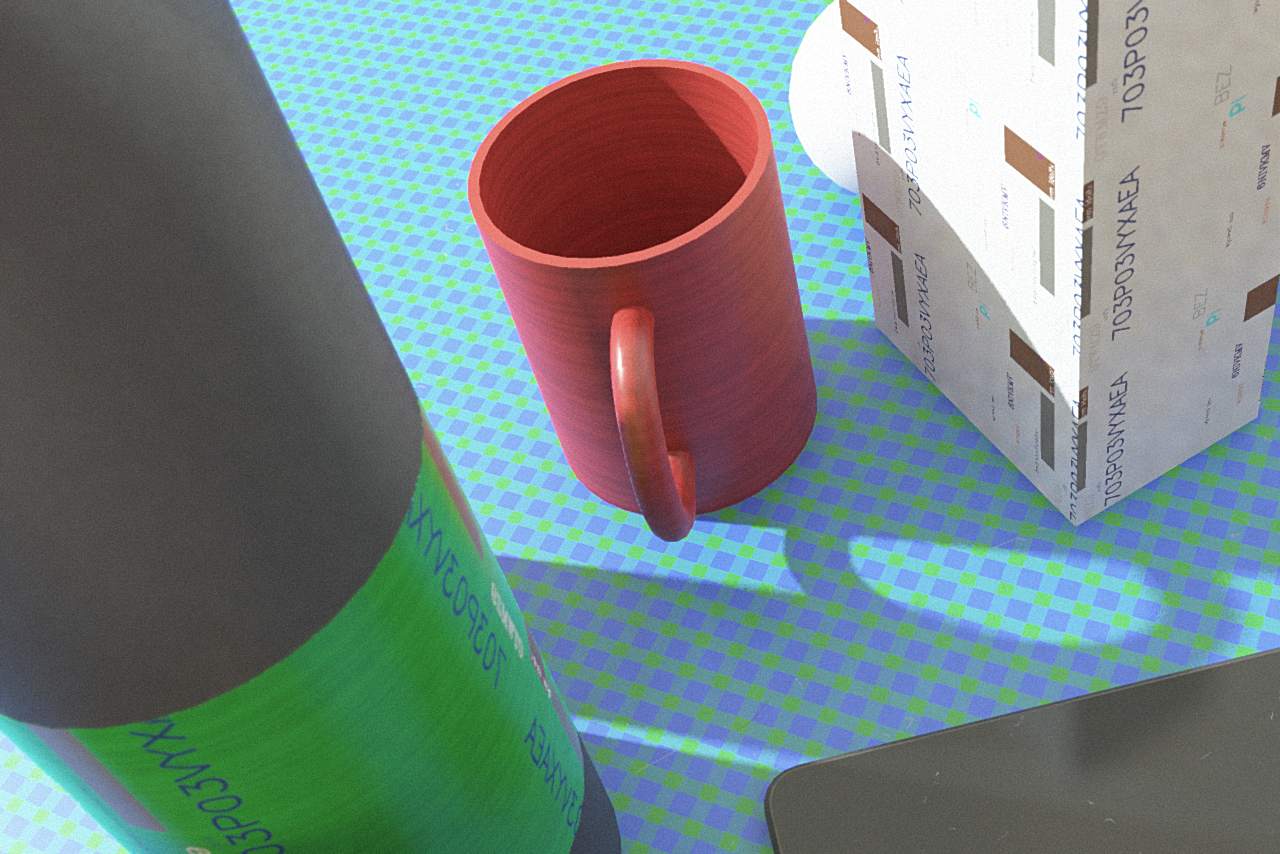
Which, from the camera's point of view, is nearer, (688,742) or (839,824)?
(839,824)

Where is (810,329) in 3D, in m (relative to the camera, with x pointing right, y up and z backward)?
(0.051, 0.029, -0.462)

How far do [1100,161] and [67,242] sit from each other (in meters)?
0.209

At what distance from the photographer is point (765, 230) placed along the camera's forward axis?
372mm

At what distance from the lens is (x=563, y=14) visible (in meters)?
0.591

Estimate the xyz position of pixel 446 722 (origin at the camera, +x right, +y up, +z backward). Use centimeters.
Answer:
(-3.3, -5.1, -26.7)

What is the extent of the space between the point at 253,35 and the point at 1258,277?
418mm

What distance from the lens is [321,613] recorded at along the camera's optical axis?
0.754ft

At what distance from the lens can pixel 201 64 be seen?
187 mm

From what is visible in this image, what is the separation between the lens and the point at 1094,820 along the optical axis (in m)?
0.340

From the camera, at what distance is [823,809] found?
355mm

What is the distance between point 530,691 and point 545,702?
0.012 metres

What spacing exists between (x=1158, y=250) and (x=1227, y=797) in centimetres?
12.0

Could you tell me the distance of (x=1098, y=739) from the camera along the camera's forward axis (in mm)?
352

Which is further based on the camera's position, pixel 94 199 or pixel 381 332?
pixel 381 332

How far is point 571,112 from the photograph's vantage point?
40.7 centimetres

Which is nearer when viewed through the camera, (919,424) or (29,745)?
(29,745)

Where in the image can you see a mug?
(673, 298)
